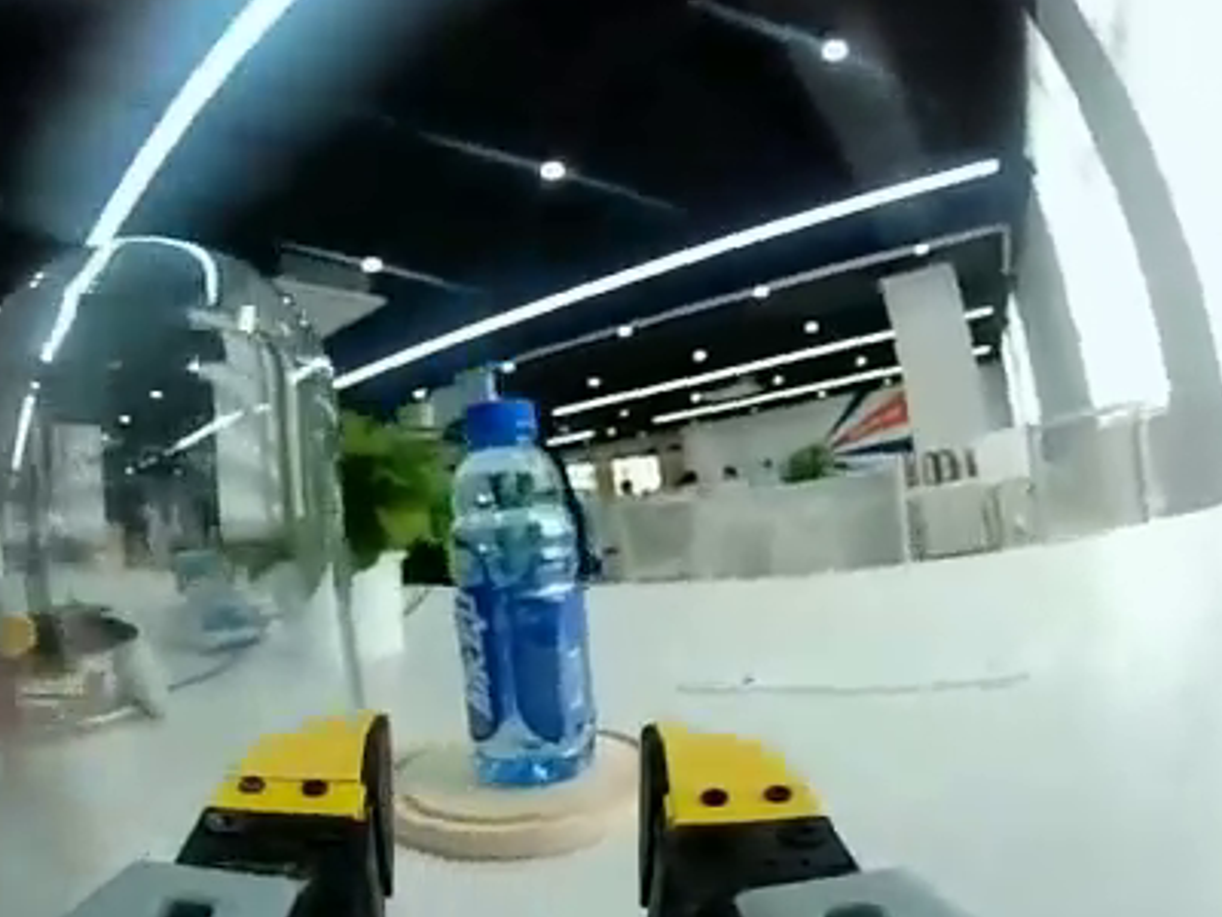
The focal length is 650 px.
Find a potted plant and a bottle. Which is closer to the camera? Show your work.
Potted plant: at (392, 466), depth ≈ 69.5 cm
Bottle: at (514, 545), depth ≈ 32.0 cm
Depths: 32.0 < 69.5
Answer: bottle
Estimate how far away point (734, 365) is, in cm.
482.5
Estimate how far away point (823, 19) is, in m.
2.315
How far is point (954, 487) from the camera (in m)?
2.512
